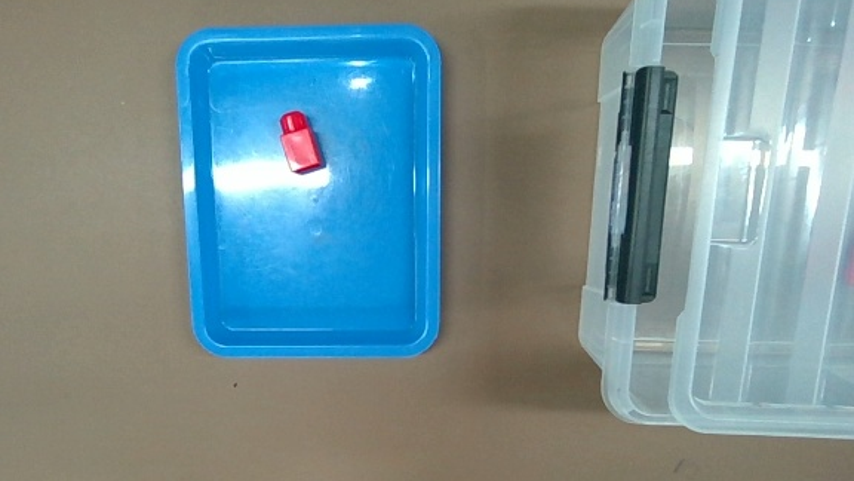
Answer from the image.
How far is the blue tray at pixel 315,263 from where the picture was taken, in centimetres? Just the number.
62.5
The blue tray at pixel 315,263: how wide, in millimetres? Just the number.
263
